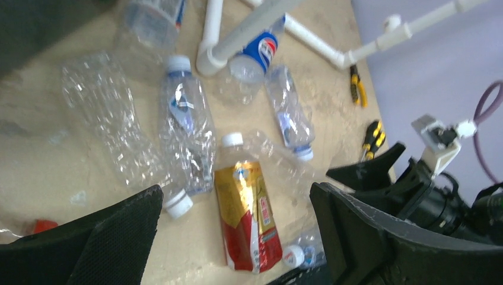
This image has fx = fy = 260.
### Which one would be too big for the other's tight-fitting case, the white cap located at (178,204) or the bottle located at (296,126)?
the bottle

### Should a claim that the white cap located at (178,204) takes up more space than the bottle located at (296,126) be corrected?
yes

### A tool is carried from the bottle located at (296,126) straight over to the white cap located at (178,204). Does it head right or left in the picture?
left

### Counting objects from the left edge of the photo, would the bottle located at (296,126) be counted before the white cap located at (178,204)?
no

